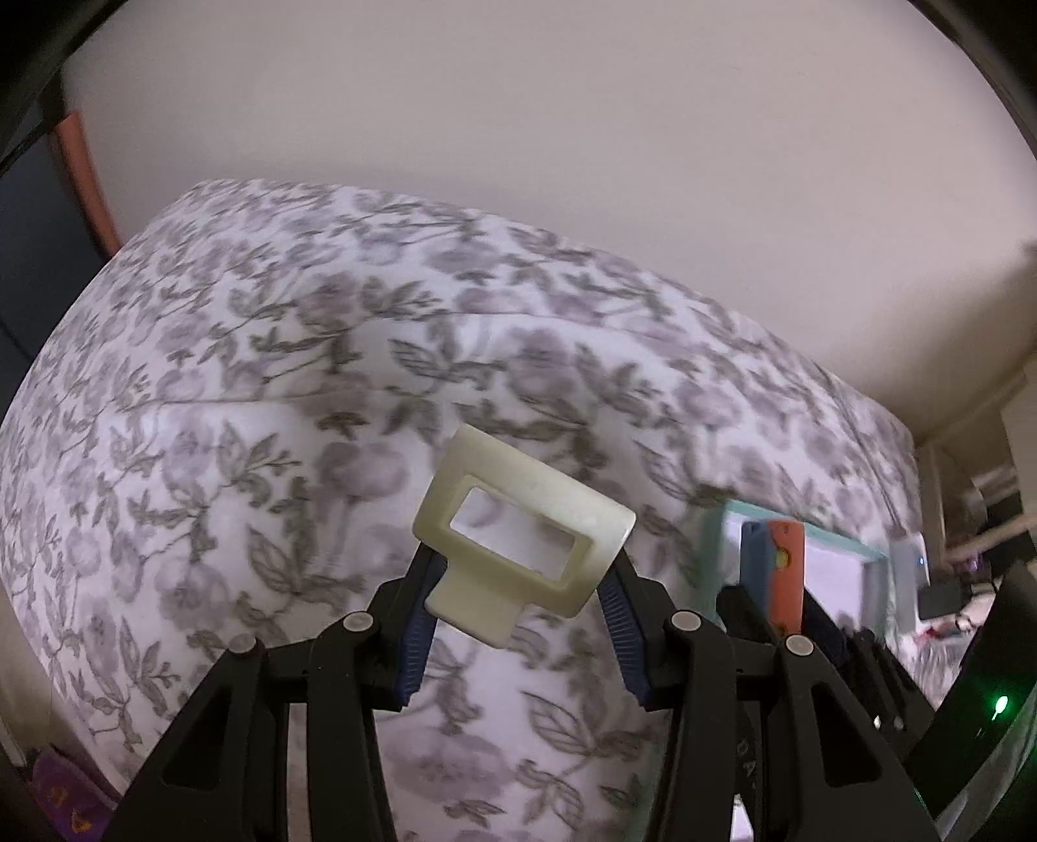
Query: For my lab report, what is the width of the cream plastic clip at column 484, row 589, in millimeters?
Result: 50 millimeters
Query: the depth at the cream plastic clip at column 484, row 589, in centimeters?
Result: 9.8 centimeters
